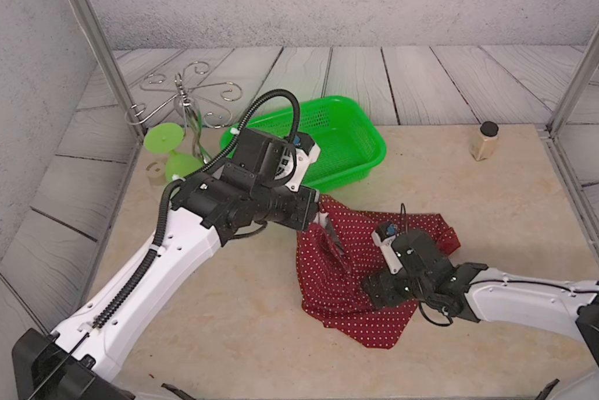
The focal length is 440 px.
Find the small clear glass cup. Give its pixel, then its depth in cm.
(156, 175), 99.9 cm
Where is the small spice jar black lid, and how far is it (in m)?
(482, 150), 1.124 m
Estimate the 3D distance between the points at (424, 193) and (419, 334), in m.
0.356
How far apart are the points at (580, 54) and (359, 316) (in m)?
0.839
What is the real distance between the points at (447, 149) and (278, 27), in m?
0.543
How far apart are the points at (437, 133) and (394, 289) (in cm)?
55.8
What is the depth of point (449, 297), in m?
0.655
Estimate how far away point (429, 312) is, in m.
0.897
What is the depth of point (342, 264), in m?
0.829
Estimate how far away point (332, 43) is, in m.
1.078
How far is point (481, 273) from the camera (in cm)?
64.7
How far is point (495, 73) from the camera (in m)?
1.147
